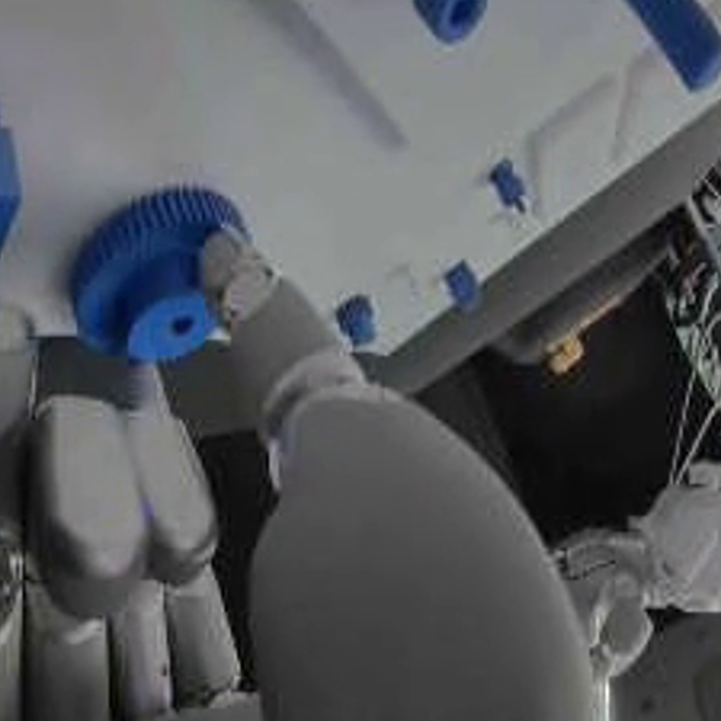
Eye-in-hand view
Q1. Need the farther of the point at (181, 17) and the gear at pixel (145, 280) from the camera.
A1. The gear at pixel (145, 280).

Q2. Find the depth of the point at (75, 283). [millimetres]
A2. 106 mm.

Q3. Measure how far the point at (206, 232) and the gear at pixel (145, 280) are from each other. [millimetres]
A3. 20 mm.

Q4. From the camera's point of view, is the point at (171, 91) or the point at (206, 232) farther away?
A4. The point at (206, 232).

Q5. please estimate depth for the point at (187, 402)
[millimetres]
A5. 255 mm.

